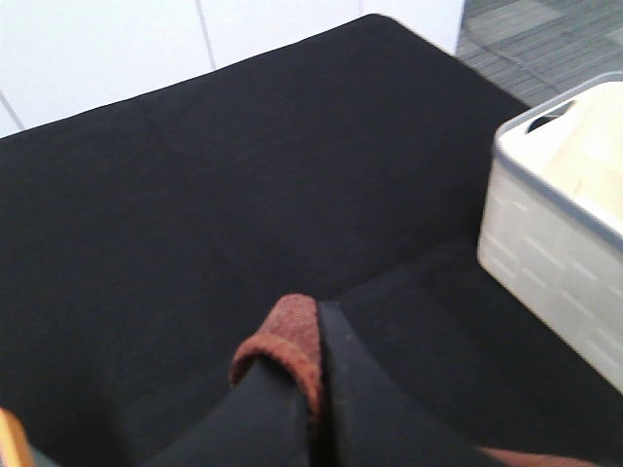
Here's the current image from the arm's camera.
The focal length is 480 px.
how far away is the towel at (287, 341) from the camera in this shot 9.5 centimeters
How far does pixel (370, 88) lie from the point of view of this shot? 98.0 centimeters
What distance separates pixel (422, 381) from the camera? 56.8 centimeters
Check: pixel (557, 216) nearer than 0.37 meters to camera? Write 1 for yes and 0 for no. 0
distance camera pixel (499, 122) 87.8 centimeters
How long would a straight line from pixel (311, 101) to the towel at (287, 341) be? 89.7 centimeters
